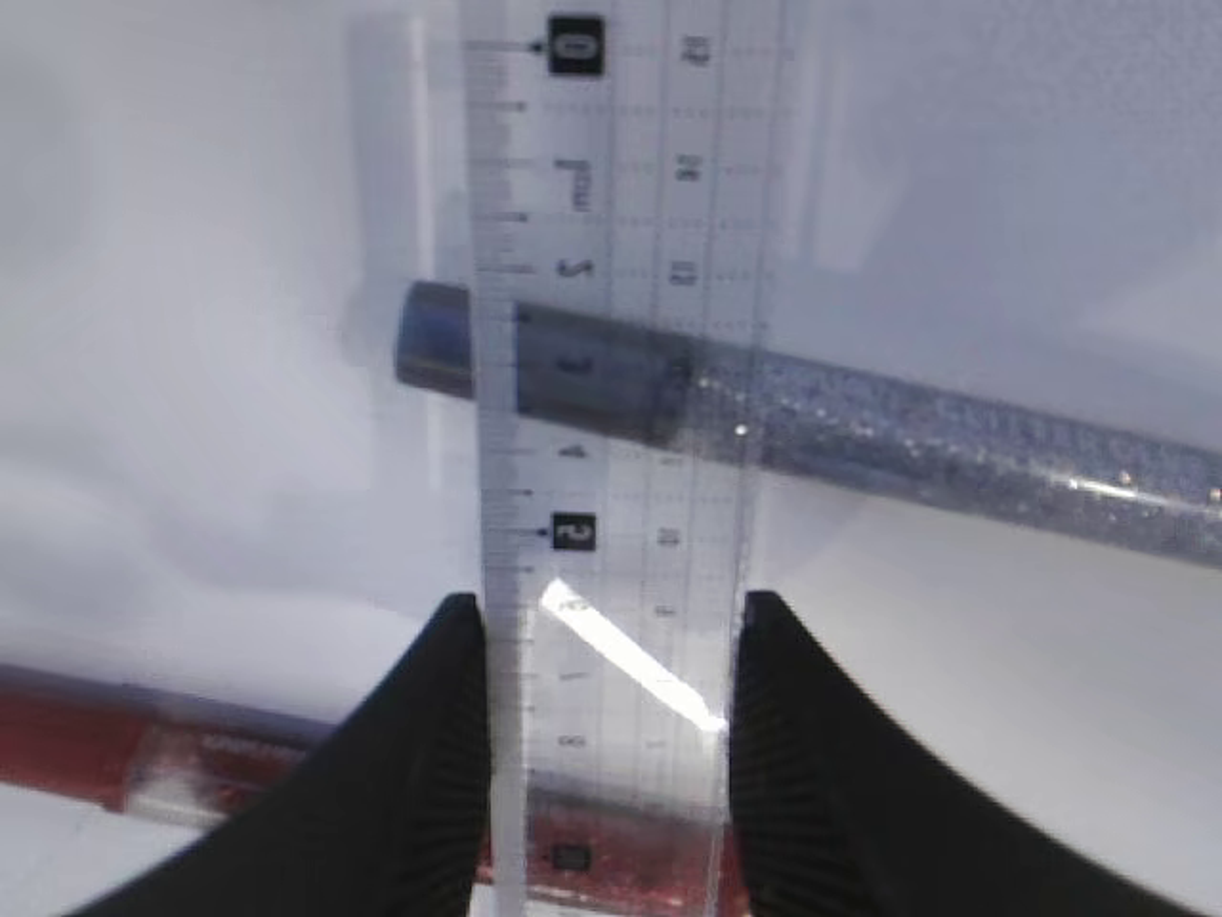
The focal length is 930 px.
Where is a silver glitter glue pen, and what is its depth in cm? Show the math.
Location: (863, 430)
Endpoints: (858, 487), (882, 377)
Apparent size = sqrt((882 - 858)^2 + (487 - 377)^2) = 113 px
True size ≈ 1.4 cm
Distance from the camera = focal length * true size / apparent size = 930 * 1.4 / 113 = 11.5 cm
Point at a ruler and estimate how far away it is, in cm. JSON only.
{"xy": [625, 119], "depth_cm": 8.4}
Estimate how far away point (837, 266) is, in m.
0.11
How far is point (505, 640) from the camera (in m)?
0.11
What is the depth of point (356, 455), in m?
0.13
